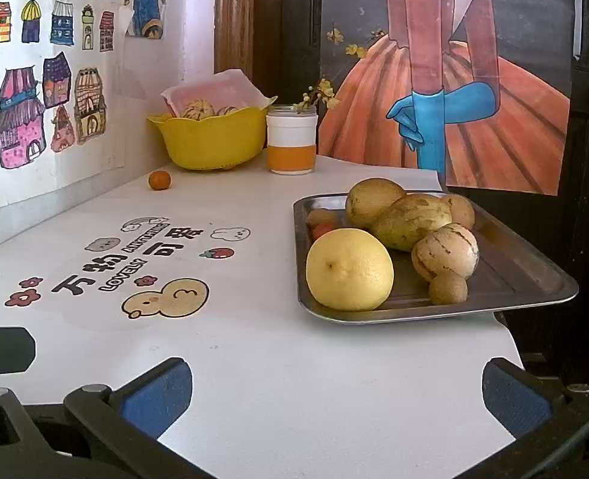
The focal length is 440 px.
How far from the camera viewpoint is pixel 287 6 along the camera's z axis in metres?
0.951

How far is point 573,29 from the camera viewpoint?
31.97 inches

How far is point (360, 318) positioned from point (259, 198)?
33.9 centimetres

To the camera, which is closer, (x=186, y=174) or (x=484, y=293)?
(x=484, y=293)

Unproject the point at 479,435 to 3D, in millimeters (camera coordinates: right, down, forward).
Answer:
(85, 92, 184)

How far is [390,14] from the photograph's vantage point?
2.962 feet

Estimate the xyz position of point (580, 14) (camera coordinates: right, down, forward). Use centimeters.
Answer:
(64.9, -53.6, 79.4)

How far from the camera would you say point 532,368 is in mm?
1112

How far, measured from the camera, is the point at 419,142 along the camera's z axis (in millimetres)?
990

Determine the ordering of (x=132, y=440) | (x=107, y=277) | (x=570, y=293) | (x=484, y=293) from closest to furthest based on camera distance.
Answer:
(x=132, y=440) < (x=570, y=293) < (x=484, y=293) < (x=107, y=277)

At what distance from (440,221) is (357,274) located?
140 mm

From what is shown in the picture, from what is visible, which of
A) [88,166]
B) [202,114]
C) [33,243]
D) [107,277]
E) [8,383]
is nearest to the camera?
[8,383]

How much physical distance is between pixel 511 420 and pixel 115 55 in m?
0.683

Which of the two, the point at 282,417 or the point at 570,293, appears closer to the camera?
the point at 282,417

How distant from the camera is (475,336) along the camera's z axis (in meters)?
0.262

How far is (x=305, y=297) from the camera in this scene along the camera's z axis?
0.947 ft

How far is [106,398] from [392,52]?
99.3 centimetres

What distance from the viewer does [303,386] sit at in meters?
0.227

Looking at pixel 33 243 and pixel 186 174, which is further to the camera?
pixel 186 174

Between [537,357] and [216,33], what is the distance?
114.8cm

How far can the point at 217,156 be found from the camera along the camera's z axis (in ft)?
2.281

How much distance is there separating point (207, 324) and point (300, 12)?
88.3 cm

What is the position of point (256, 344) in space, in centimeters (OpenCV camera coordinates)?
(-2.3, 6.3, 26.5)
